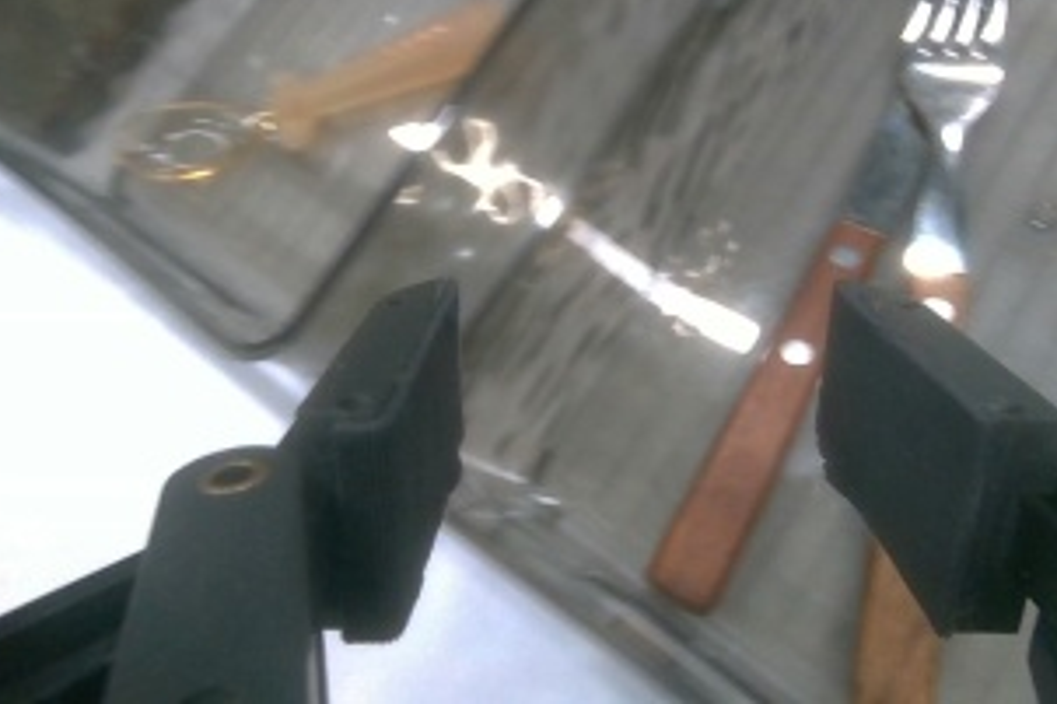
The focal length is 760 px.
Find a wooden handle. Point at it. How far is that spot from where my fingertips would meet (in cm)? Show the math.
Where the fingertips would meet: pixel (633, 328), depth ~ 11.2 cm
Wooden handle: pixel (694, 558), depth ~ 16.8 cm
Ahead = object depth - fingertip depth = 16.8 - 11.2 = 5.6 cm
Right of the fingertips ~ 1.8 cm
Down from the fingertips ~ 5.4 cm
Distance = sqrt(ahead**2 + right**2 + down**2) = sqrt(5.6**2 + 1.8**2 + 5.4**2) = 8.0 cm
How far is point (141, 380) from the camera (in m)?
0.233
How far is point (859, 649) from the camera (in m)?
0.165
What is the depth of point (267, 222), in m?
0.239
